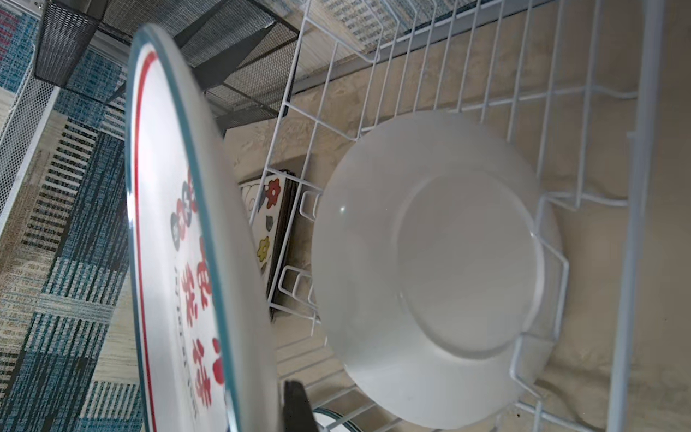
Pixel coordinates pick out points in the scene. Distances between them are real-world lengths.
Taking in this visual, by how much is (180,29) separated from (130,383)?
69.4 centimetres

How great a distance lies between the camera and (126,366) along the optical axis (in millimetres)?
736

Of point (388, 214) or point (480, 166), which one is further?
point (480, 166)

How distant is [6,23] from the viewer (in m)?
0.552

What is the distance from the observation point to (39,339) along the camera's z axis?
0.614m

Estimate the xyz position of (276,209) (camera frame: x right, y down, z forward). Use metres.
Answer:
(-0.104, -0.009, 0.529)

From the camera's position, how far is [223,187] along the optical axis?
7.3 cm

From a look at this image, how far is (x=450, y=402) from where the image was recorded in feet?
0.804

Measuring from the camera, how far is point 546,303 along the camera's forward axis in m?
0.280

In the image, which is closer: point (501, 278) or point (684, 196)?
point (501, 278)

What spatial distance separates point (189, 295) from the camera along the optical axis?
155 mm

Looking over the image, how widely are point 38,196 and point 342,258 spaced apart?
69.4cm

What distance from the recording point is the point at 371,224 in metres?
0.228

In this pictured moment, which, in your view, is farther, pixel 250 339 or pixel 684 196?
pixel 684 196

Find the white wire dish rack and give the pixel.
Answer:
[603, 44]

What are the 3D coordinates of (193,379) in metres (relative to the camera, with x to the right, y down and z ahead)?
(-0.069, 0.070, 0.160)

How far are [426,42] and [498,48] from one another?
0.094m

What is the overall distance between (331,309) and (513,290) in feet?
0.391
